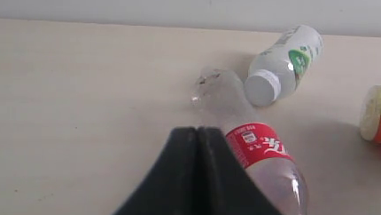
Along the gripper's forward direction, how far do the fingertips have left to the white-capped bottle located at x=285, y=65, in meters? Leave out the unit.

0.389

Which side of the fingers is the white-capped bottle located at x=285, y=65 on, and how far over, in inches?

right by 4.2

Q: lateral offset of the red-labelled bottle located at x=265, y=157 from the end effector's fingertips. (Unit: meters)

right by 0.056

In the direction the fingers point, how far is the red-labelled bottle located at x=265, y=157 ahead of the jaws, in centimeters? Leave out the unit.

20.5

